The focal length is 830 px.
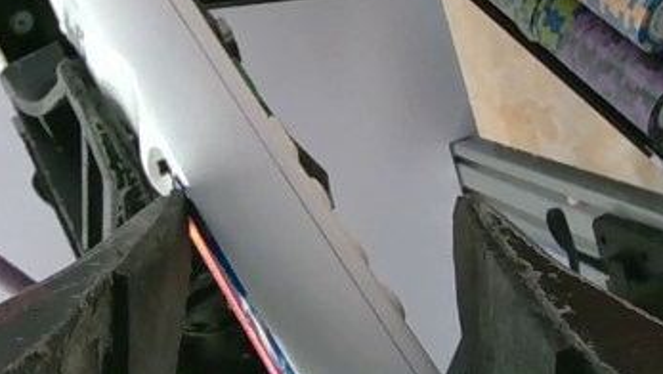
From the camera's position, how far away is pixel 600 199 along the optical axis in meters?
0.520

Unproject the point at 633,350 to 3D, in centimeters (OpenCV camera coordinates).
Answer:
(3.0, 1.6, 8.3)

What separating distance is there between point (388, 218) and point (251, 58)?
187 millimetres

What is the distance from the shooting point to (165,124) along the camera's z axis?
0.471ft

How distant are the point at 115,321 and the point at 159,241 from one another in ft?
0.075

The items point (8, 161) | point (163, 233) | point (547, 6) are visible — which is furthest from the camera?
point (8, 161)

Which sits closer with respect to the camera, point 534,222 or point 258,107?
point 258,107

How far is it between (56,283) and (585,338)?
2.45 inches

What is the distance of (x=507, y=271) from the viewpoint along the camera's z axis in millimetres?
107

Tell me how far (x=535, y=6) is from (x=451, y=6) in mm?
207

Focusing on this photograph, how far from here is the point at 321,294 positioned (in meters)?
0.129

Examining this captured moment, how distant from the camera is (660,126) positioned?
1.245 ft

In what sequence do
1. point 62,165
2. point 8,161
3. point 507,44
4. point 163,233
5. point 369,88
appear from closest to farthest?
point 163,233, point 62,165, point 507,44, point 8,161, point 369,88

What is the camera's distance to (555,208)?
1.895ft

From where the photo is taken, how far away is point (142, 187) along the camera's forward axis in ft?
0.598

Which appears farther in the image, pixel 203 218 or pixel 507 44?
pixel 507 44

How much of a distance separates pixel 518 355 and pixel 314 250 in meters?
0.040

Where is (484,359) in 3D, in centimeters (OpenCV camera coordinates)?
(2.2, 2.5, 12.2)

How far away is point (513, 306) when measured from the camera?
10.2cm

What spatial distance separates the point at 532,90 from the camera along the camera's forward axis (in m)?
0.562

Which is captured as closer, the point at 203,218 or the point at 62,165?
the point at 203,218

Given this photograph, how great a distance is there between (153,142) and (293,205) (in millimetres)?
32

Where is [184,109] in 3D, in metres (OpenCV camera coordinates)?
(-0.025, -0.013, 0.142)
